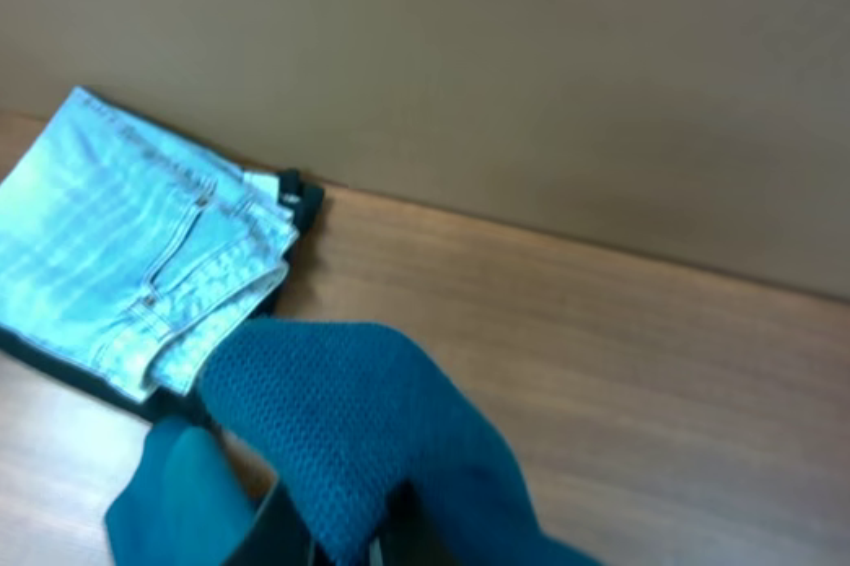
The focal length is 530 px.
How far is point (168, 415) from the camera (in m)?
0.441
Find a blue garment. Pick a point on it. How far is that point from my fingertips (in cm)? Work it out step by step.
Where the fingertips would meet: at (344, 461), depth ≈ 9.5 cm
Blue garment: at (114, 259), depth ≈ 46.6 cm
Forward = object depth - fingertip depth = 46.6 - 9.5 = 37.1 cm
Right of the fingertips ≈ -20.7 cm
Down from the fingertips ≈ -4.7 cm
Straight-line distance = sqrt(forward^2 + right^2 + down^2) = sqrt(37.1^2 + (-20.7)^2 + (-4.7)^2) = 42.7 cm
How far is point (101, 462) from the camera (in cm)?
44.8
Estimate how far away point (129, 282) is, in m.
0.449
